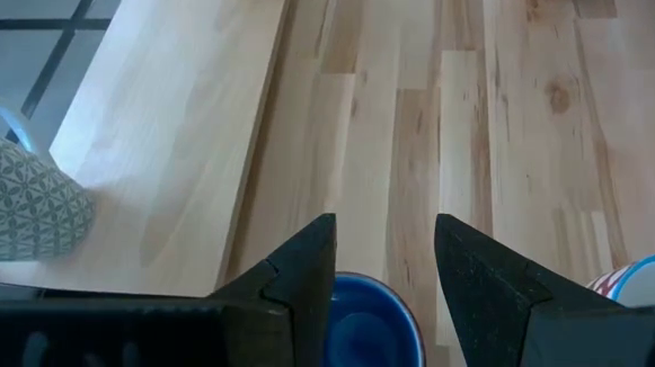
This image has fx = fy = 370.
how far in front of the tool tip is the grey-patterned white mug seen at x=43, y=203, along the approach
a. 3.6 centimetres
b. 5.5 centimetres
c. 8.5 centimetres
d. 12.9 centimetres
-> d. 12.9 centimetres
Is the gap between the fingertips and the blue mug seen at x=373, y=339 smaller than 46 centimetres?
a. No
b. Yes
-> b. Yes
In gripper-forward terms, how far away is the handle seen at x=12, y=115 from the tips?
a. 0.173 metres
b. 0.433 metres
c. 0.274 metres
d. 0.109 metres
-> a. 0.173 metres
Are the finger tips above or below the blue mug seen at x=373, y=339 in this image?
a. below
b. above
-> b. above
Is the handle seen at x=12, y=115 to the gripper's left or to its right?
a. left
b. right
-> a. left
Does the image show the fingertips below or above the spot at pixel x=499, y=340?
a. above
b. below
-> a. above
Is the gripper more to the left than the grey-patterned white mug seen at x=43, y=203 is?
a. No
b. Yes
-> a. No
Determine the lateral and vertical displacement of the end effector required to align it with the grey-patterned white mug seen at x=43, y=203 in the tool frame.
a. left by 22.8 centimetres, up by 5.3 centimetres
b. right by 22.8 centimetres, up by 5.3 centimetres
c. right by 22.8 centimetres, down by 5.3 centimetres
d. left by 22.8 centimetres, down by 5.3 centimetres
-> d. left by 22.8 centimetres, down by 5.3 centimetres
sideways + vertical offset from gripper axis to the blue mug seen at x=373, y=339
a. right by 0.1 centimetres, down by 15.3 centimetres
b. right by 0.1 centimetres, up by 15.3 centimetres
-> a. right by 0.1 centimetres, down by 15.3 centimetres
